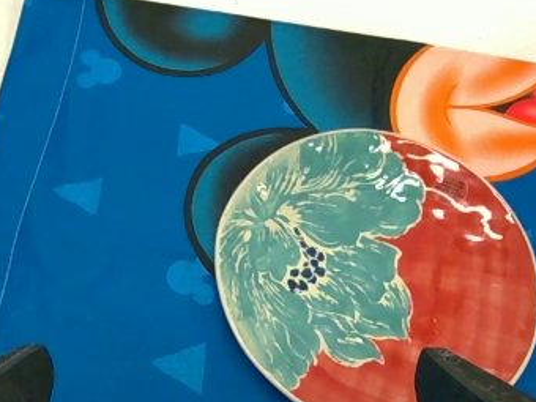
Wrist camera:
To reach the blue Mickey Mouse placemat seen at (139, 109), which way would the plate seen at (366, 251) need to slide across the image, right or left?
left
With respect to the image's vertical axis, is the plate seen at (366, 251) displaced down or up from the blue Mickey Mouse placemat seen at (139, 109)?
down
